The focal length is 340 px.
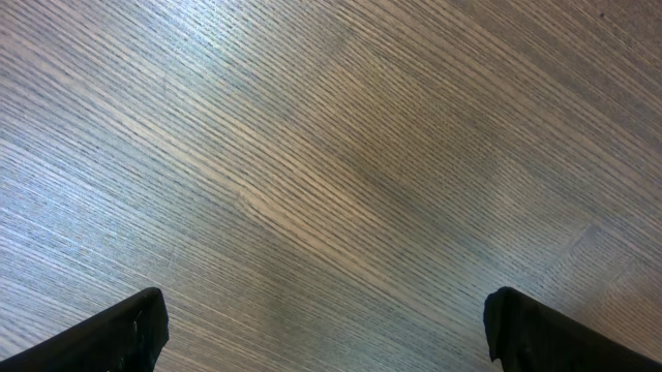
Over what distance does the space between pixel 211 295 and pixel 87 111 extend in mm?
109

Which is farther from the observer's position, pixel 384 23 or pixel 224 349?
pixel 224 349

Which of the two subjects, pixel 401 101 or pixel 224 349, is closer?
pixel 401 101

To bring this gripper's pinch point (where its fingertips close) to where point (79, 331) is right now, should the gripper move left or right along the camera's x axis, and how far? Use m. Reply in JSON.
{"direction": "left", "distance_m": 0.050}

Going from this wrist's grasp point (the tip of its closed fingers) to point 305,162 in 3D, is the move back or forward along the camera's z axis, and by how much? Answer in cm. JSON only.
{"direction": "forward", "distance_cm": 7.1}

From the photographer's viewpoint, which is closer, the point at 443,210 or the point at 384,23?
the point at 384,23

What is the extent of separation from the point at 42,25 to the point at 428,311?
9.23 inches

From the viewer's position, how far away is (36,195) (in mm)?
163

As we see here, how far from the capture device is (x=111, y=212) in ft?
0.547

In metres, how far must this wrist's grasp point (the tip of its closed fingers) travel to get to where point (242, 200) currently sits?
0.090

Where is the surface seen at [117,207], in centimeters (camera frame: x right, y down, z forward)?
(-10.8, 1.0, 16.6)

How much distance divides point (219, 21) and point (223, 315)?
14.9cm

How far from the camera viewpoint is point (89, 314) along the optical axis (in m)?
0.179

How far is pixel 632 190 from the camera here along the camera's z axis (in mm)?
179

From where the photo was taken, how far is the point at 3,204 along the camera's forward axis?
16.3cm

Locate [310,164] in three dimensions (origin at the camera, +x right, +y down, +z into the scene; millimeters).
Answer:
(-11, -11, 167)

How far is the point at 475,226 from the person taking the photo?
0.586 feet

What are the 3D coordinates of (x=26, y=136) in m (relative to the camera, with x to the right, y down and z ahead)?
(-0.144, -0.024, 0.157)

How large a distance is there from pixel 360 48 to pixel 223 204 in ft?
0.329

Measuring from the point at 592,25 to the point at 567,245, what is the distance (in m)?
0.113

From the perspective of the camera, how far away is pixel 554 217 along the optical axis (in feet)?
0.590

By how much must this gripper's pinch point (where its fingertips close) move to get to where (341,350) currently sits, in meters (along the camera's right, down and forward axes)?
(0.006, 0.061, 0.097)

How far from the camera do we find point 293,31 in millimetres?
152

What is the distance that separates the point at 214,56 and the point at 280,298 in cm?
12.7

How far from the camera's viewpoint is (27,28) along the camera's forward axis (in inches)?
5.76
